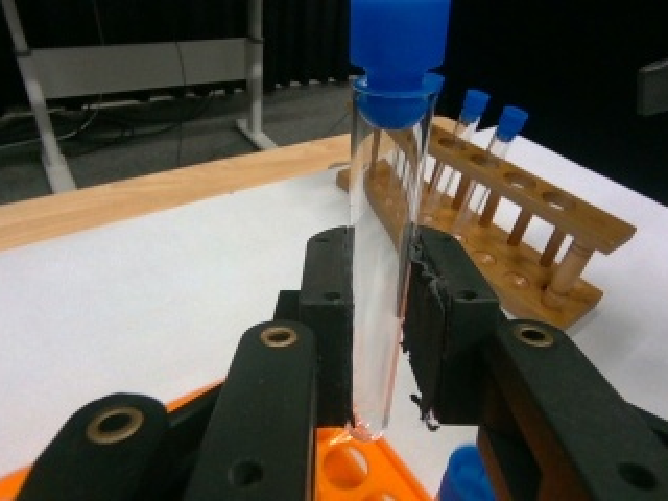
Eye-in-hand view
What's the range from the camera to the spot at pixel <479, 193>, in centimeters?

about 46.4 cm

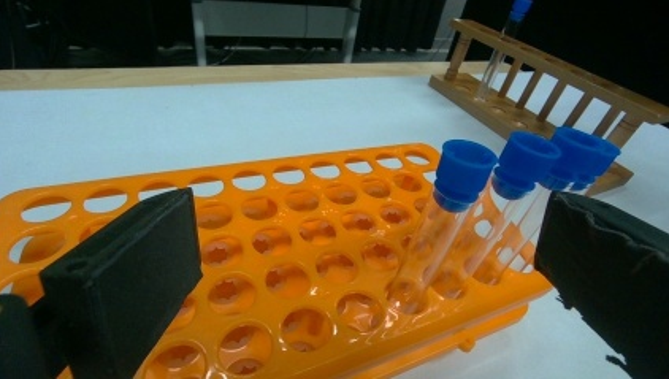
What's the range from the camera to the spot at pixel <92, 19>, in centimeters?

about 149.4 cm

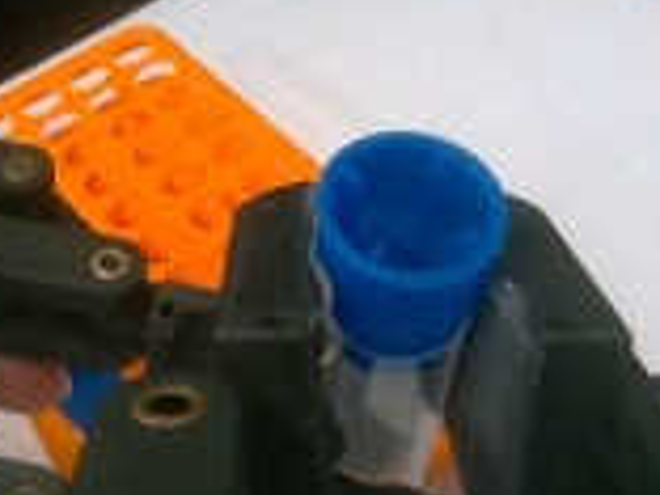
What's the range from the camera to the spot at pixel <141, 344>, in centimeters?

about 12.8 cm

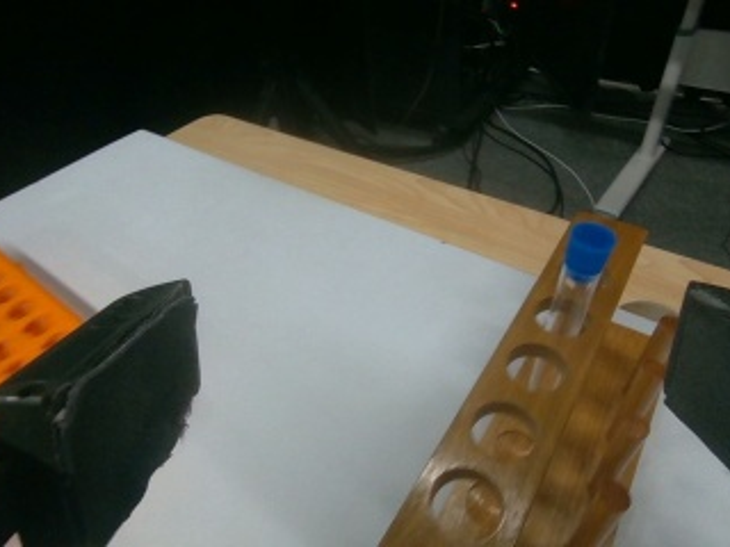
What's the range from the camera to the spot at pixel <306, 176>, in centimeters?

about 50.4 cm

